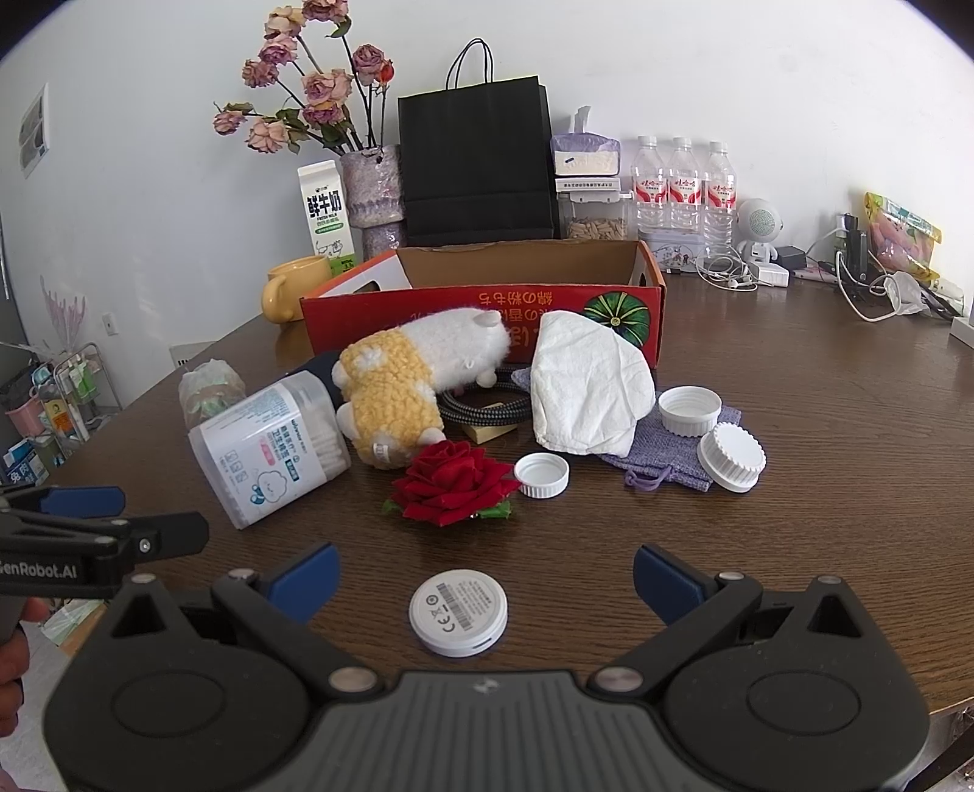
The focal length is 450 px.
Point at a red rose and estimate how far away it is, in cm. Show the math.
Pixel: (454, 481)
Edge pixels: (394, 503), (499, 461)
Apparent size = sqrt((499 - 394)**2 + (503 - 461)**2) = 113 px
True size ~ 5.8 cm
Depth = focal length * true size / apparent size = 450 * 5.8 / 113 = 23.1 cm
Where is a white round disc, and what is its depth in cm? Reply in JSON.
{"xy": [457, 609], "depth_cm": 17.6}
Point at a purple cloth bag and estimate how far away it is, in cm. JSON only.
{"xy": [670, 456], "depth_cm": 24.6}
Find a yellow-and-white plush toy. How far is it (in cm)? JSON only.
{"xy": [402, 389], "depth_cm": 25.2}
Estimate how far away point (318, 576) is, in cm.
10.8
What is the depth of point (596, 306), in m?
0.334
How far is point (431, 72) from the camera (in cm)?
63.9
